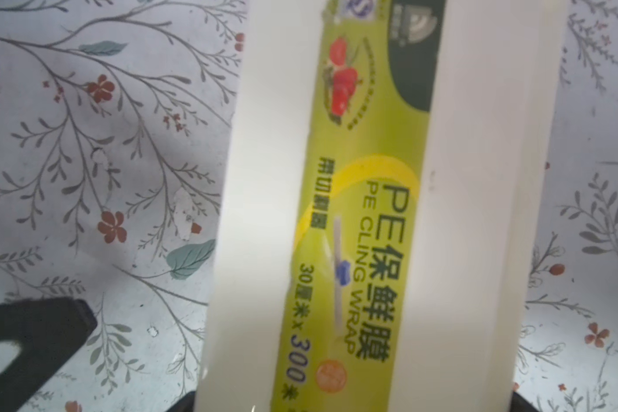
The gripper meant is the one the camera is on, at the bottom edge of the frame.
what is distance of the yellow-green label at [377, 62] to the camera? About 7.4 centimetres
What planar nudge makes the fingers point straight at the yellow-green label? Right by 0.6 centimetres, up by 9.3 centimetres
